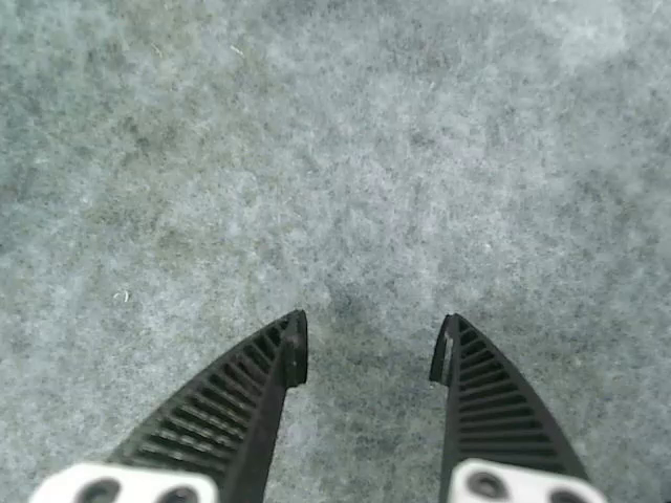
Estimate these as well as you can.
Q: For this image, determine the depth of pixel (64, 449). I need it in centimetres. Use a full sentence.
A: The estimated depth of pixel (64, 449) from the camera is 13.4 cm.
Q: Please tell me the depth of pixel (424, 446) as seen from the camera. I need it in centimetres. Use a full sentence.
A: Along the camera's viewing axis, pixel (424, 446) is 13.3 cm out.
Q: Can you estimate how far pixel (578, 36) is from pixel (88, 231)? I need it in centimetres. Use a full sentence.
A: The distance of pixel (88, 231) from pixel (578, 36) is about 15.8 cm.
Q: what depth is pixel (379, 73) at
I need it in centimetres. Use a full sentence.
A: The distance between the lens and pixel (379, 73) is 14.3 cm.
